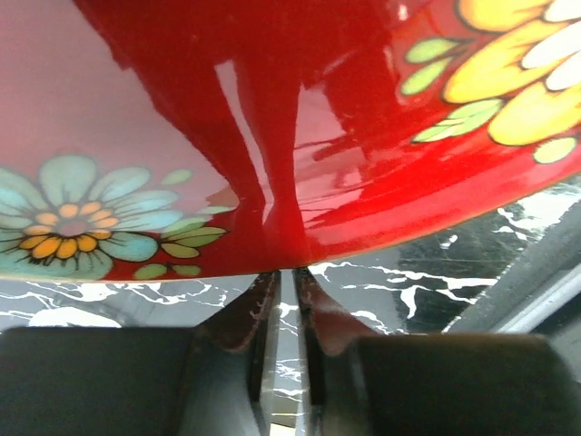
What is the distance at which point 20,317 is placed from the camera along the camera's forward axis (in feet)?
0.73

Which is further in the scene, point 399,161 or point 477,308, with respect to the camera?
point 477,308

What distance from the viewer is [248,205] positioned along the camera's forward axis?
11.4cm

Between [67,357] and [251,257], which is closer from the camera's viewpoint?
[67,357]

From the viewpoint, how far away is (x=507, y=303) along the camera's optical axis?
0.527 feet

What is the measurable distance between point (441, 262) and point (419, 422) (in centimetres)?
11.3

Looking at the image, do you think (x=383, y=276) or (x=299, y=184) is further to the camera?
(x=383, y=276)

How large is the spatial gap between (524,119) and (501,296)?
0.332 feet

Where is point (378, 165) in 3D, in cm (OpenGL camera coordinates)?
(2.4, 1.6, -10.0)

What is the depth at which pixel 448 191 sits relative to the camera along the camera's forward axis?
10.4cm

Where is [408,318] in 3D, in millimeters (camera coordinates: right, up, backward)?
(54, -45, -164)

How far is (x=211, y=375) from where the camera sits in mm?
49

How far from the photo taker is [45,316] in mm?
215

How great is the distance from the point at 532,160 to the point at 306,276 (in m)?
0.07

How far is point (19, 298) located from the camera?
20.4 cm

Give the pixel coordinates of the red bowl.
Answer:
(300, 163)

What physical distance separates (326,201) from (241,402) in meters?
0.06

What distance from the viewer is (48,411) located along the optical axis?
2.9 cm
